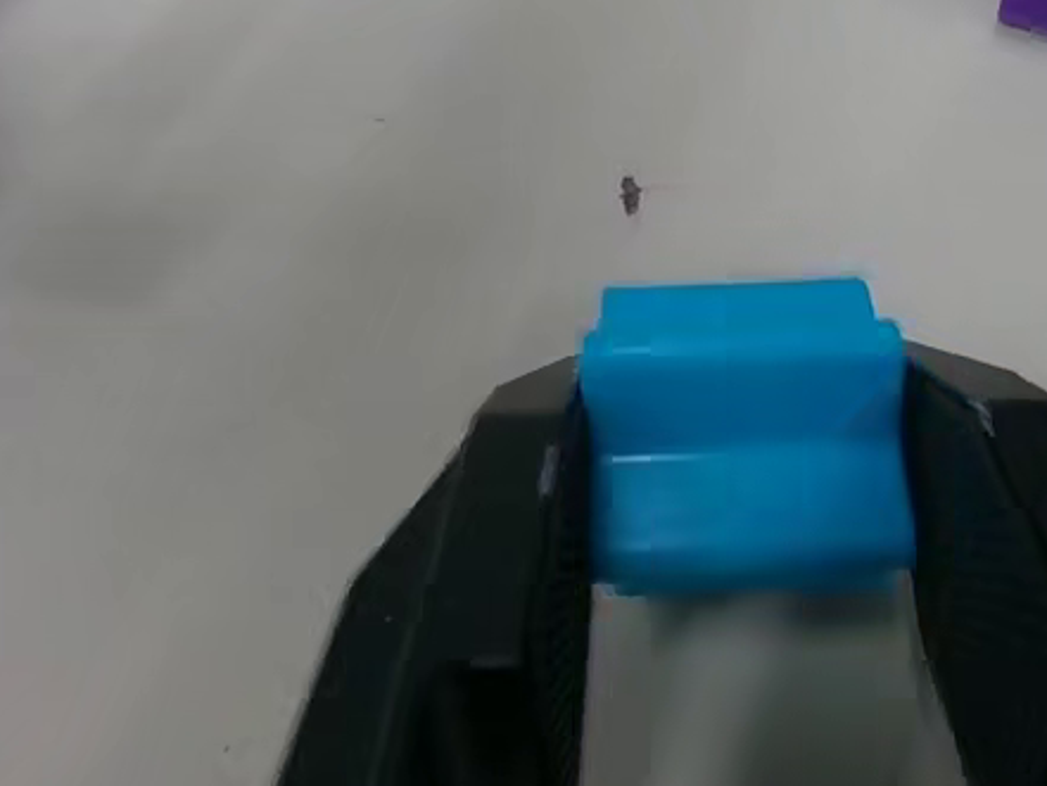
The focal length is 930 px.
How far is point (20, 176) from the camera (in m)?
0.153
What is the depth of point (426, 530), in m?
0.068
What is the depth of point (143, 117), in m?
0.159
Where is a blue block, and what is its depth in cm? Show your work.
Position in the image: (746, 438)
Opposite edges: (739, 283), (752, 589)
Apparent size = √((752 − 739)² + (589 − 283)²) = 306 px
True size ≈ 2.9 cm
Distance = focal length × true size / apparent size = 930 × 2.9 / 306 = 8.8 cm
